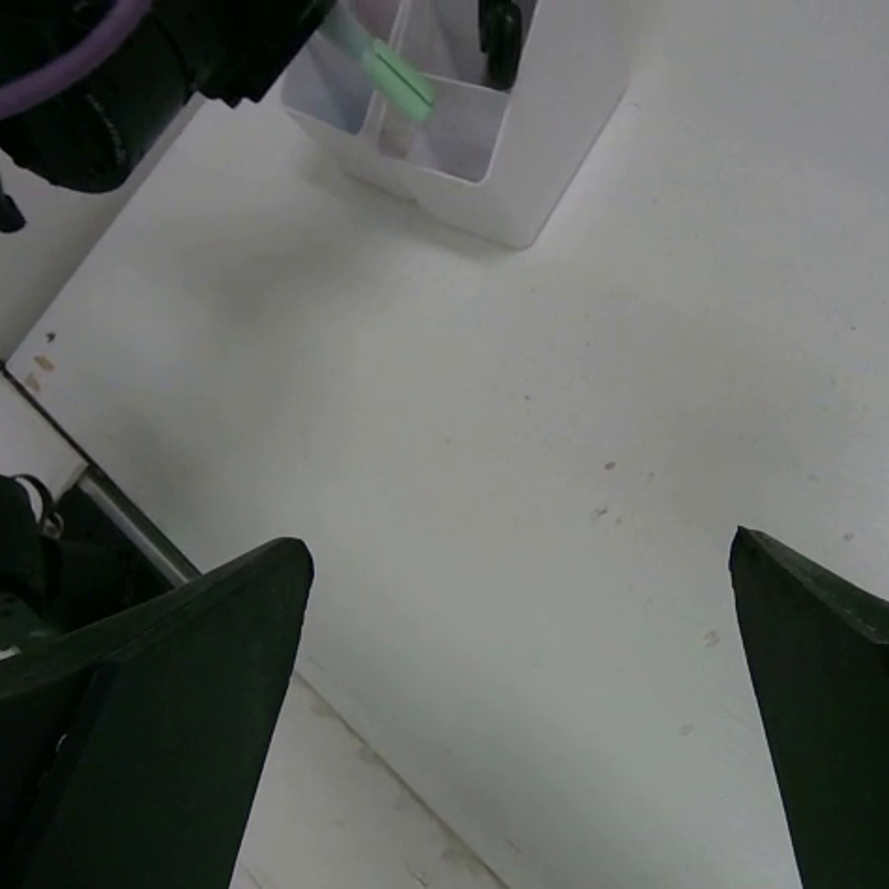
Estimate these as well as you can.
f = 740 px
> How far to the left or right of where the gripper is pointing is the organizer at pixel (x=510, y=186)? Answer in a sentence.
Centering the tool tip on the organizer calls for a sideways translation of 14 mm to the left.
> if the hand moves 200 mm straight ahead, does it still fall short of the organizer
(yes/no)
Yes
